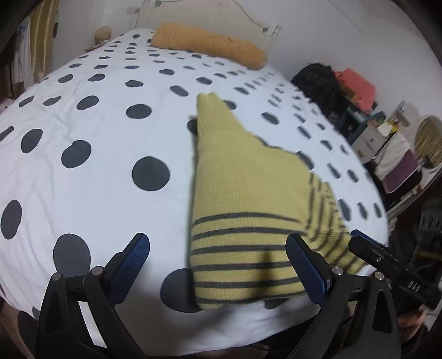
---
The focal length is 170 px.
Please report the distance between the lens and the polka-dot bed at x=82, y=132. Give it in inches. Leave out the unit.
9.0
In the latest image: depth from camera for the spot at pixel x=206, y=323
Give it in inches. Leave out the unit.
5.9
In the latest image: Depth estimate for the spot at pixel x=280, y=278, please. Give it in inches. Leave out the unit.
5.1
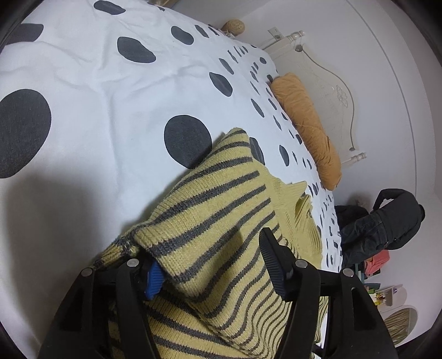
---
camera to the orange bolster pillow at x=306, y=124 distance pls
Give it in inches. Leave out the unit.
34.3
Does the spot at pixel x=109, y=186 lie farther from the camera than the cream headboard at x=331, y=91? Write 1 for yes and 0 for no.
0
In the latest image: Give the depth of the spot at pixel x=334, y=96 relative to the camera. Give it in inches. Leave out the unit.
47.2
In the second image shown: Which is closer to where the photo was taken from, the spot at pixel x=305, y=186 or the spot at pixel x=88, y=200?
spot at pixel x=88, y=200
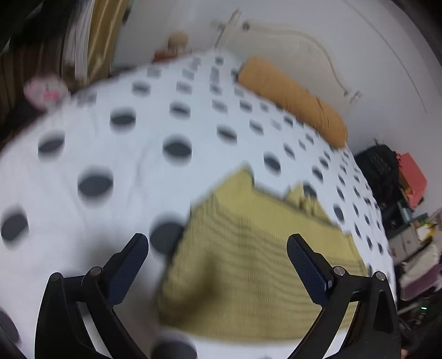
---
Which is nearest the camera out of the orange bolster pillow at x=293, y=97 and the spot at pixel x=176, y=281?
spot at pixel x=176, y=281
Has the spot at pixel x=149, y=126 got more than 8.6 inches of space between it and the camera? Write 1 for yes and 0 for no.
1
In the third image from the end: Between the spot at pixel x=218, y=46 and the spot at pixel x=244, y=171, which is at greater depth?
spot at pixel x=218, y=46
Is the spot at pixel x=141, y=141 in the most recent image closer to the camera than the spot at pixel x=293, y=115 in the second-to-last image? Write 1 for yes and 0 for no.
1
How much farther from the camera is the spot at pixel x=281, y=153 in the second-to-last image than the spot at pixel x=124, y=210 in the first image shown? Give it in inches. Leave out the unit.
8.7
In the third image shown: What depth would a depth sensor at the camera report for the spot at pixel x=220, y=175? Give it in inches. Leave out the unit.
13.3
